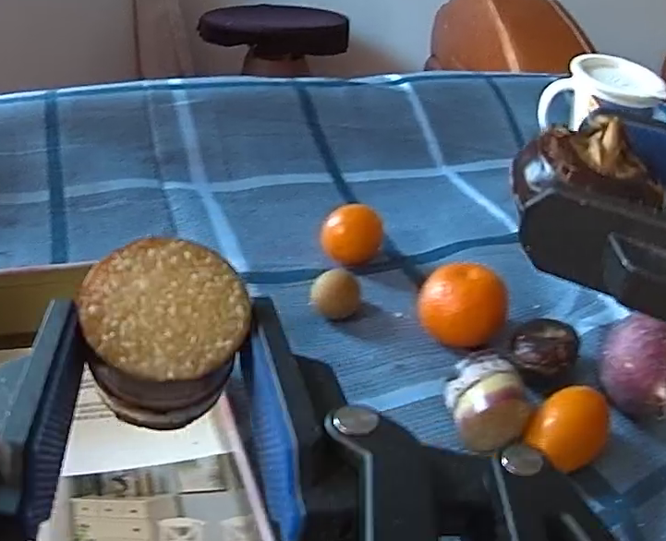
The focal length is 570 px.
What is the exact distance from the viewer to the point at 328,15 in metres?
2.088

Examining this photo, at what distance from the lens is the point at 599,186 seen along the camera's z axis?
0.108 metres

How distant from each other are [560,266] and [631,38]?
2798mm

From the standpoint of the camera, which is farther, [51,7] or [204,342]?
[51,7]

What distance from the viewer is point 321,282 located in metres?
0.295

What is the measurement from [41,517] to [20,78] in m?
1.786

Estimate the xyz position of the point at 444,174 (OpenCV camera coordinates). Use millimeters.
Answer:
(95, -76, 463)

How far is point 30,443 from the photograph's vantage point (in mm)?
71

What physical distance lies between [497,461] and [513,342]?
20.4 centimetres

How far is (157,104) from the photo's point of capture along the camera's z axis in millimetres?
407

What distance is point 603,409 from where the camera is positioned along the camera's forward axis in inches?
8.69

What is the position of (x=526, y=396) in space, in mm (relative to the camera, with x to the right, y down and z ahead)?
(85, 55, 228)

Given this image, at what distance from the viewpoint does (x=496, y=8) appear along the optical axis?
1.349m

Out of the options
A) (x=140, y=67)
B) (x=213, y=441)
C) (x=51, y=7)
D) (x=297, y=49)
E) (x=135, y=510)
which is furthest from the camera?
(x=140, y=67)

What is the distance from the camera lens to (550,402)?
0.226 meters

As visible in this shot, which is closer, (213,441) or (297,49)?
(213,441)

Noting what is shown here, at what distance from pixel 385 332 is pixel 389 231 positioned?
10.7 centimetres

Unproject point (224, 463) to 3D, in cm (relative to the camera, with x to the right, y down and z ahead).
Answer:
(-3.9, 7.8, 21.3)

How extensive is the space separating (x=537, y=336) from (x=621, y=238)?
0.183 meters

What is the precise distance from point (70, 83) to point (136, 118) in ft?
5.487

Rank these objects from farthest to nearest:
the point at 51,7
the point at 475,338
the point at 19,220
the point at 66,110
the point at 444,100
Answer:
1. the point at 51,7
2. the point at 444,100
3. the point at 66,110
4. the point at 19,220
5. the point at 475,338

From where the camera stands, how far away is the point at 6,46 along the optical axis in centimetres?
136.5

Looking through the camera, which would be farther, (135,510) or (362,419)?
(135,510)
